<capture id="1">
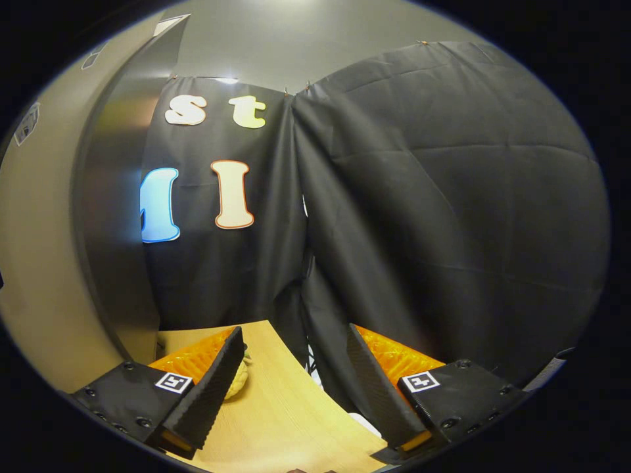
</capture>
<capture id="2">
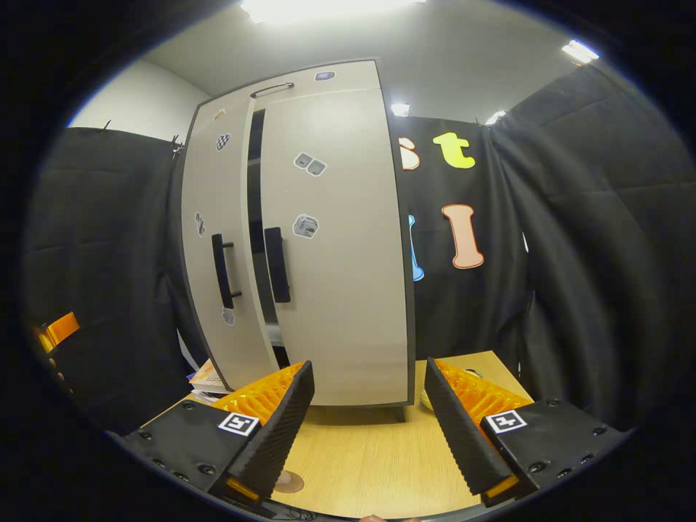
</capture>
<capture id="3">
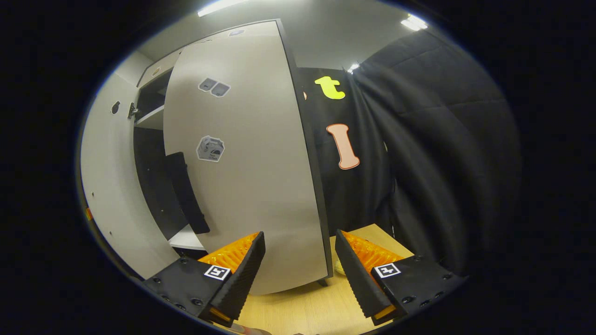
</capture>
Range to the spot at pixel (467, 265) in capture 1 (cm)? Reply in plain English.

Along the camera's viewing axis, the spot at pixel (467, 265) in capture 1 is 44.8 centimeters out.

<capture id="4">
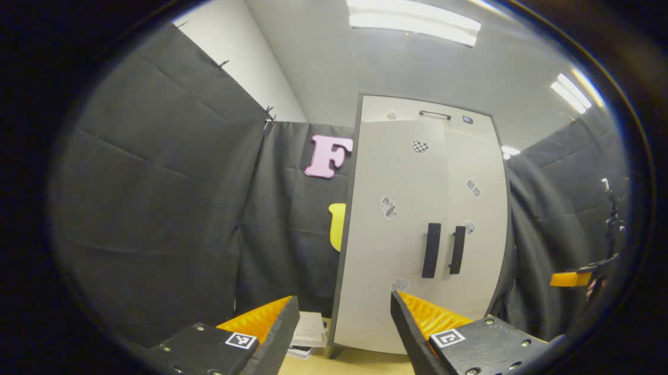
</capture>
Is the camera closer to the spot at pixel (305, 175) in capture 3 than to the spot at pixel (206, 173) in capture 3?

No.

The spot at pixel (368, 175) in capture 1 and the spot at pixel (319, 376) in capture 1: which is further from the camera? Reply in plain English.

Of the spot at pixel (368, 175) in capture 1 and the spot at pixel (319, 376) in capture 1, the more remote from the camera is the spot at pixel (319, 376) in capture 1.

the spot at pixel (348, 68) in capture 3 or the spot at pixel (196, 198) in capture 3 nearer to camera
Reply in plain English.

In the depth comparison of the spot at pixel (348, 68) in capture 3 and the spot at pixel (196, 198) in capture 3, the closer one is the spot at pixel (196, 198) in capture 3.

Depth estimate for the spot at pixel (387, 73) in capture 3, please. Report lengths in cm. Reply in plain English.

The depth of the spot at pixel (387, 73) in capture 3 is 61.6 centimeters.

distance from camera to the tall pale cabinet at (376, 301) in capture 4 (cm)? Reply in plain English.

The tall pale cabinet at (376, 301) in capture 4 appears at a camera distance of 44.1 centimeters.

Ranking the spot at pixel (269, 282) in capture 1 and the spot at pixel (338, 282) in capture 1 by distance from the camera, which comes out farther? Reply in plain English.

Out of the spot at pixel (269, 282) in capture 1 and the spot at pixel (338, 282) in capture 1, the one further from the camera is the spot at pixel (269, 282) in capture 1.

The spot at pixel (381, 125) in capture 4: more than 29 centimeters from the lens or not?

Yes.

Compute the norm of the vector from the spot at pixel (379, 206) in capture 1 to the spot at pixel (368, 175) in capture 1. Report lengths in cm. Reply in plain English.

The Euclidean distance from the spot at pixel (379, 206) in capture 1 to the spot at pixel (368, 175) in capture 1 measures 12.4 centimeters.

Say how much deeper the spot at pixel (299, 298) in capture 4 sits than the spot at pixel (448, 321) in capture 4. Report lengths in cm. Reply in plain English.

The depth offset of the spot at pixel (299, 298) in capture 4 relative to the spot at pixel (448, 321) in capture 4 is 84.7 centimeters.

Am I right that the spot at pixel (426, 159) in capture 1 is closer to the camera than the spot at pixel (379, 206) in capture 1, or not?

Yes.

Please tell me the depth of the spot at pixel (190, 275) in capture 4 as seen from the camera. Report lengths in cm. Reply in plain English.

From the lens, the spot at pixel (190, 275) in capture 4 is about 60.2 centimeters away.

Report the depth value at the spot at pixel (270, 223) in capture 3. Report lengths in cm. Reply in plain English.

The depth of the spot at pixel (270, 223) in capture 3 is 25.1 centimeters.

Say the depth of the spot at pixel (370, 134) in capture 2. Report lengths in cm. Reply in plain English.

The spot at pixel (370, 134) in capture 2 is at a depth of 34.7 centimeters.

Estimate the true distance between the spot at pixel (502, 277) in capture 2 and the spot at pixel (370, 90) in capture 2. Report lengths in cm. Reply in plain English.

The spot at pixel (502, 277) in capture 2 and the spot at pixel (370, 90) in capture 2 are 95.6 centimeters apart.

